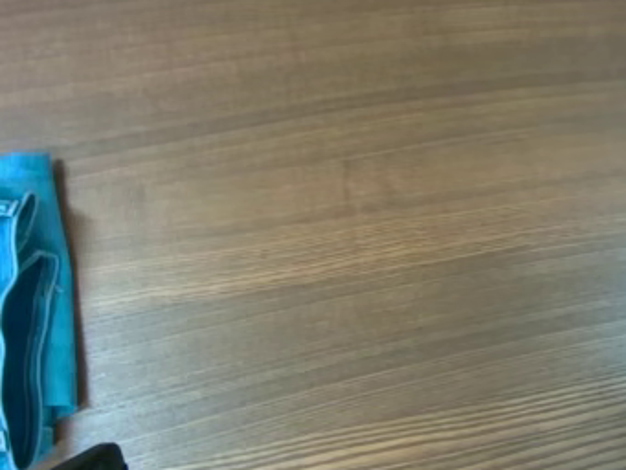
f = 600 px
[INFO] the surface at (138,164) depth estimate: 0.518 metres
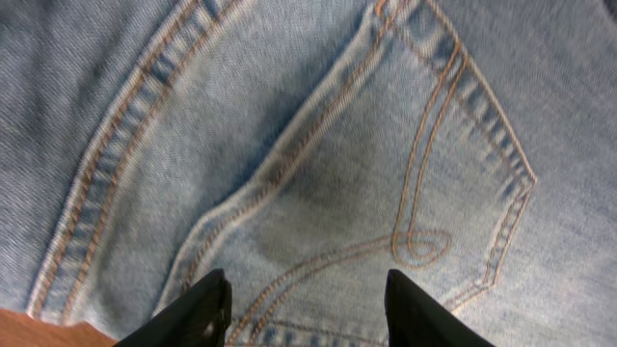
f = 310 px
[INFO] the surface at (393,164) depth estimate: 0.122 metres
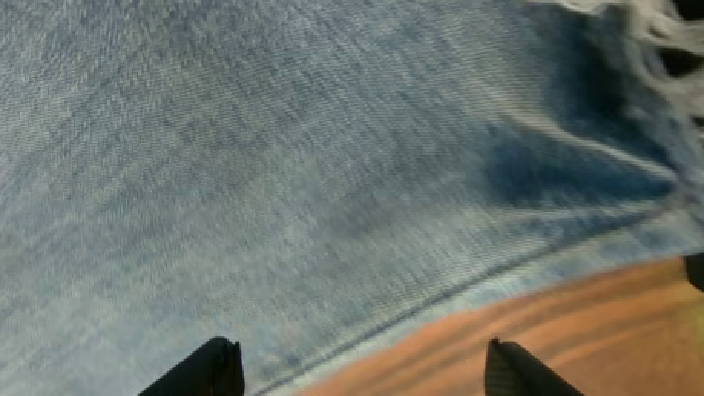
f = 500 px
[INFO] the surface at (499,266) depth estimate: 0.115 metres
